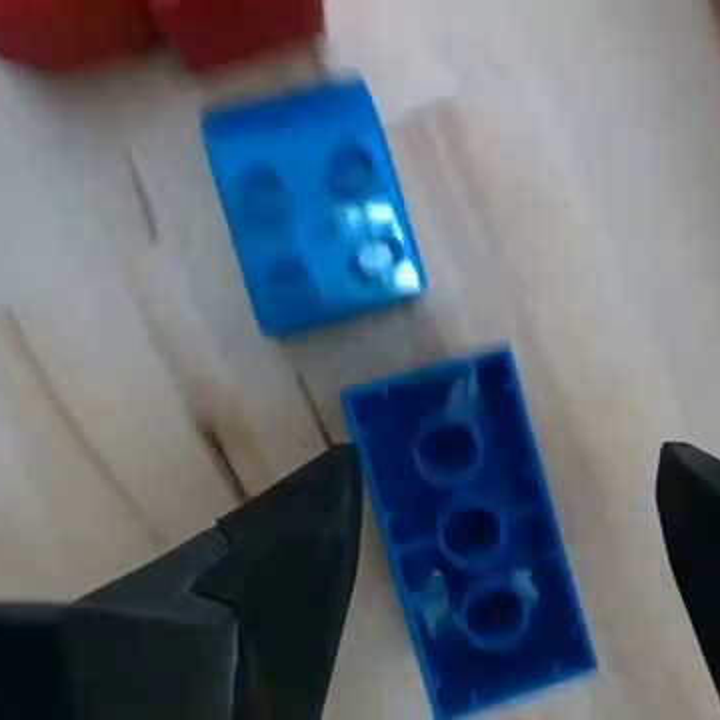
<question>Nudge the square blue block at pixel column 313, row 201 a little leftward in the picture: are the long blue block at pixel column 467, row 531 and the square blue block at pixel column 313, row 201 then closer together or further apart?</question>
<answer>further apart</answer>
<question>If you flipped this picture across its vertical axis, on which side of the long blue block at pixel column 467, row 531 would the square blue block at pixel column 313, row 201 be: left or right?</question>
<answer>right</answer>
